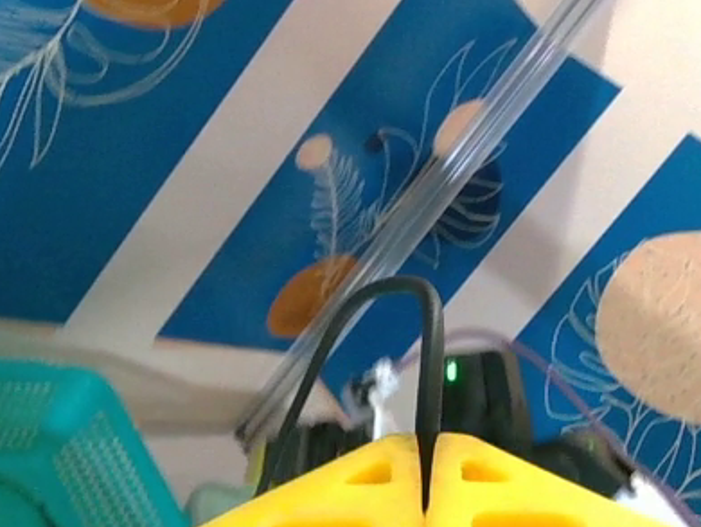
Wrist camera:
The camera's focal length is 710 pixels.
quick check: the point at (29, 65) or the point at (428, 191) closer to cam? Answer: the point at (29, 65)
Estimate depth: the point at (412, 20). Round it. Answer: 32 in
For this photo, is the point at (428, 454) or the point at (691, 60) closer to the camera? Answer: the point at (428, 454)
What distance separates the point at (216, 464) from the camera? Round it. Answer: 40 in
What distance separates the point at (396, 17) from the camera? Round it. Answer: 31 in
